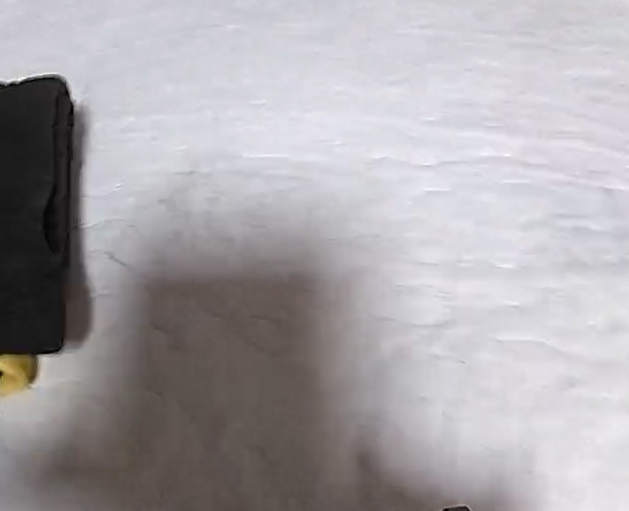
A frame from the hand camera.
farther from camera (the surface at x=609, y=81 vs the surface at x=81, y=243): The surface at x=609, y=81
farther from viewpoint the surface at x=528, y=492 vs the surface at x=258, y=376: The surface at x=258, y=376
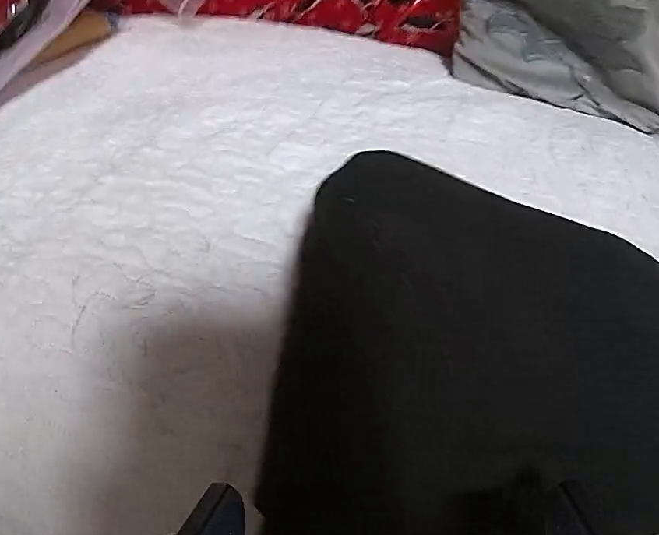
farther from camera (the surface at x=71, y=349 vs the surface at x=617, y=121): The surface at x=617, y=121
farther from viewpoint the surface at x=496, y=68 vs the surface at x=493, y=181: The surface at x=496, y=68
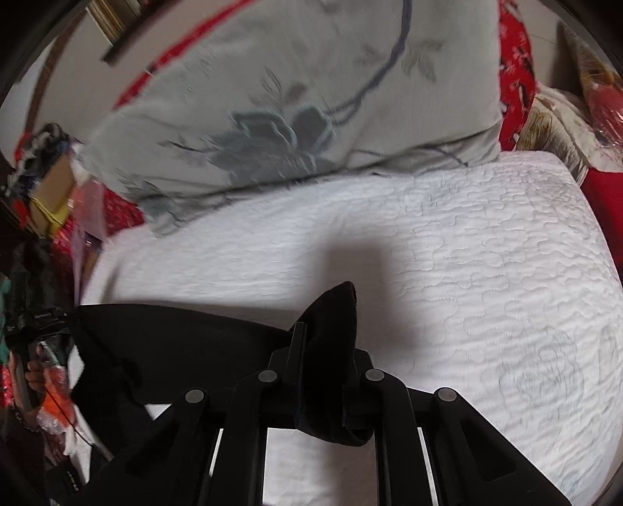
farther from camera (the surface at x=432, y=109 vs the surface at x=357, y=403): The surface at x=432, y=109
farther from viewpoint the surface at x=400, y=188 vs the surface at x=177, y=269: The surface at x=177, y=269
